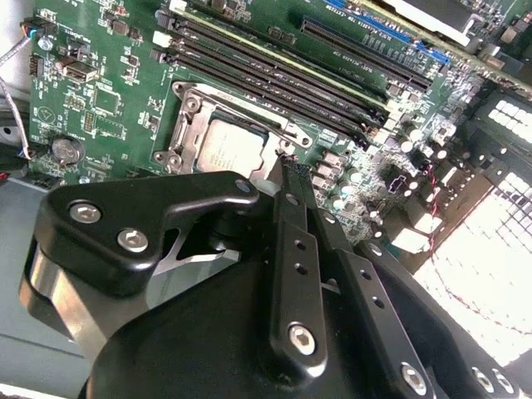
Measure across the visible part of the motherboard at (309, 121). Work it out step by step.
Actual size ≈ 31.0 cm
Edges: (30, 121), (463, 121)
Size in the image = 463 - 30 = 433 px
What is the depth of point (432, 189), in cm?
24.1
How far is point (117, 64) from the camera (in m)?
0.215
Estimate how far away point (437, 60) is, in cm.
20.4
